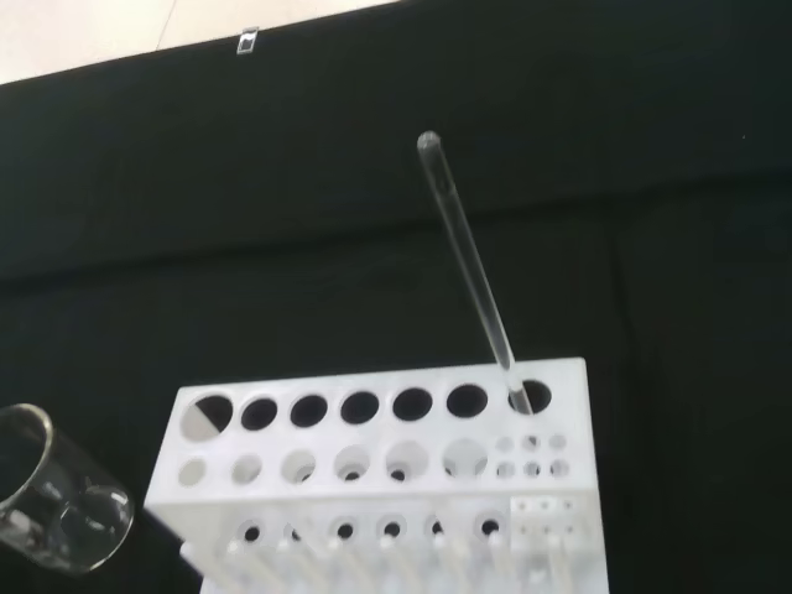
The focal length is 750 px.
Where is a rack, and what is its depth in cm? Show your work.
Location: (373, 470)
Edges: (146, 507), (596, 475)
Apparent size = sqrt((596 - 146)^2 + (507 - 475)^2) = 451 px
Actual size ≈ 22.7 cm
Distance from the camera = focal length * actual size / apparent size = 750 * 22.7 / 451 = 37.7 cm
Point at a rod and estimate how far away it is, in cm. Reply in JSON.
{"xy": [470, 272], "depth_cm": 31.5}
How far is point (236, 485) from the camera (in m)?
0.385
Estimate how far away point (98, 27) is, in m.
2.520
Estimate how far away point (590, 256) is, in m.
0.536
